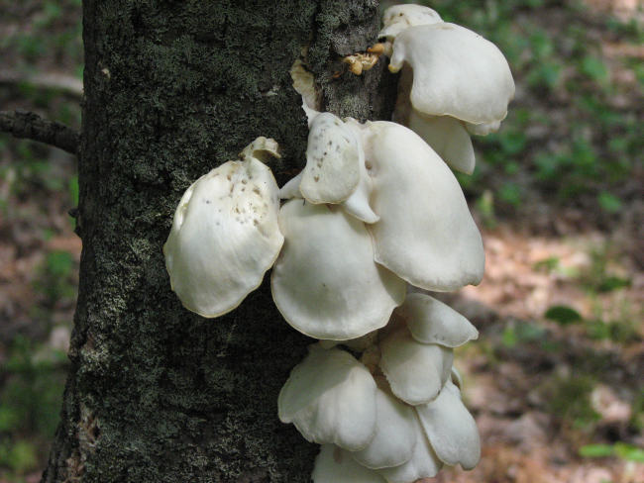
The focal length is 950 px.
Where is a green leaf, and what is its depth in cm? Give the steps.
Location: (563, 315)
Edge pixels: (546, 312), (582, 319)
Apparent size = sqrt((582 - 546)^2 + (319 - 312)^2) = 37 px
Actual size ≈ 4.1 cm
Depth = focal length * actual size / apparent size = 950 * 4.1 / 37 = 105.3 cm
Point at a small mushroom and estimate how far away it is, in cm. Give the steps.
Location: (225, 233)
Edge pixels: (195, 312), (263, 138)
Apparent size = sqrt((263 - 195)^2 + (312 - 138)^2) = 187 px
Actual size ≈ 10.4 cm
Depth = focal length * actual size / apparent size = 950 * 10.4 / 187 = 52.8 cm
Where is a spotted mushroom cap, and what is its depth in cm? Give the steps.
Location: (419, 212)
Edge pixels: (379, 121), (453, 289)
Apparent size = sqrt((453 - 379)^2 + (289 - 121)^2) = 184 px
Actual size ≈ 10.6 cm
Depth = focal length * actual size / apparent size = 950 * 10.6 / 184 = 54.7 cm
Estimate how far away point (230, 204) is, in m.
0.531
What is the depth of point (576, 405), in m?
0.992
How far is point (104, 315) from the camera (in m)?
0.594
